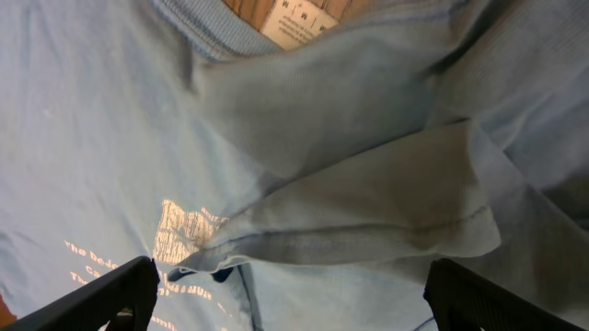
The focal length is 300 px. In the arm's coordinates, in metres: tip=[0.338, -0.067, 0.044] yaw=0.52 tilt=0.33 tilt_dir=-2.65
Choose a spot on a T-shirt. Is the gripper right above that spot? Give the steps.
T-shirt: pixel (364, 154)
Going straight down, the gripper lands at: (320, 213)
Error right in the image ≈ 0.015 m
Error up in the image ≈ 0.025 m
Image right, in the arm's axes = (cos(yaw), sin(yaw)) = (cos(0.52), sin(0.52)) = (0.868, 0.497)
Image up, in the arm's axes = (-sin(yaw), cos(yaw)) = (-0.497, 0.868)
Move = error right * image right + error up * image up = 0.015 * (0.868, 0.497) + 0.025 * (-0.497, 0.868) = (0.001, 0.029) m
Goal = tip + move = (0.338, -0.067) + (0.001, 0.029) = (0.339, -0.038) m
Distance to move = sqrt(0.001^2 + 0.029^2) = 0.029 m
Lined up (within 0.02 m)? 0.029 >= 0.02, so no
